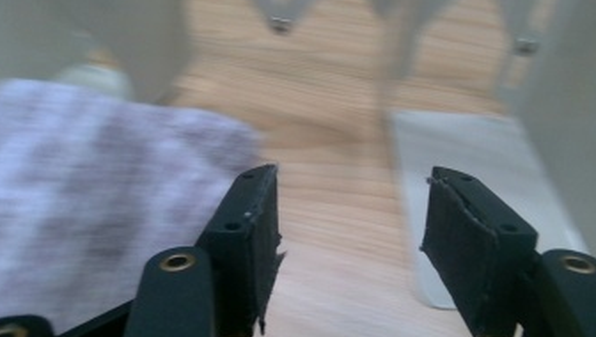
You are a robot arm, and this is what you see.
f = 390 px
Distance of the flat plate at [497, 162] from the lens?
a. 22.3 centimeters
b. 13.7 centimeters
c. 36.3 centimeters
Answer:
a
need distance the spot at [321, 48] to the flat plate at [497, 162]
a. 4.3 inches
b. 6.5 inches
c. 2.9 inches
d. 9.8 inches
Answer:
b
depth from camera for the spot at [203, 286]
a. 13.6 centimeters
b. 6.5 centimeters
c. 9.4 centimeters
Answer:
b
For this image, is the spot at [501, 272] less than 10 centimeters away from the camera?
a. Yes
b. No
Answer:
a
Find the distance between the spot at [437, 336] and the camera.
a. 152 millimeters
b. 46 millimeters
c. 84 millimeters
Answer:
a
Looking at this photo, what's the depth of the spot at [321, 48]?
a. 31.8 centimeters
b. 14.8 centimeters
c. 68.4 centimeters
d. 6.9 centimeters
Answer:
a
